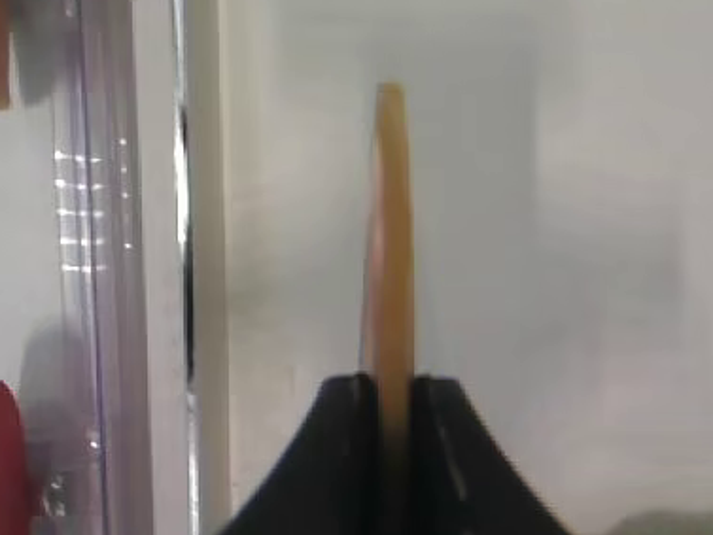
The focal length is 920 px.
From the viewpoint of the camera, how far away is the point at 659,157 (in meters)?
0.28

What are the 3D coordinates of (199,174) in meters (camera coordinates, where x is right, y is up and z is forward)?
(-0.044, 0.026, 0.262)

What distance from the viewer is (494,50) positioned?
0.874ft

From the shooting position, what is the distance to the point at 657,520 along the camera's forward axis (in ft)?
0.96

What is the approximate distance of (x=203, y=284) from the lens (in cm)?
26.6

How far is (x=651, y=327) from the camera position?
283 millimetres

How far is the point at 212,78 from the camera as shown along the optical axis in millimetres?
258

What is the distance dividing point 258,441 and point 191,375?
2.8 centimetres

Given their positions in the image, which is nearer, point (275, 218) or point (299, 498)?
point (299, 498)

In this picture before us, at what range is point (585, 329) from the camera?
0.28m

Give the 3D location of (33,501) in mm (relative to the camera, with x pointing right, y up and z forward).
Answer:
(-90, -65, 268)

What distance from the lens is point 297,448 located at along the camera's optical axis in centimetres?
9.8

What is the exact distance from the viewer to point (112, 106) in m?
0.26

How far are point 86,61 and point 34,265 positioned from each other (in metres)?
0.06

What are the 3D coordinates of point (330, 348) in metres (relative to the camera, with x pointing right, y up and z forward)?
(-0.008, -0.024, 0.275)

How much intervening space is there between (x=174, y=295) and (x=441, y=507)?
7.42 inches

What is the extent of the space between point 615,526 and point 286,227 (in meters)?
0.14

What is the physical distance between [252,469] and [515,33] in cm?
14.9

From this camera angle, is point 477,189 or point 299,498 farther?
point 477,189

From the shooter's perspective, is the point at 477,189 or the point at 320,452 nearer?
the point at 320,452

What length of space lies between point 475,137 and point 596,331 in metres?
0.07
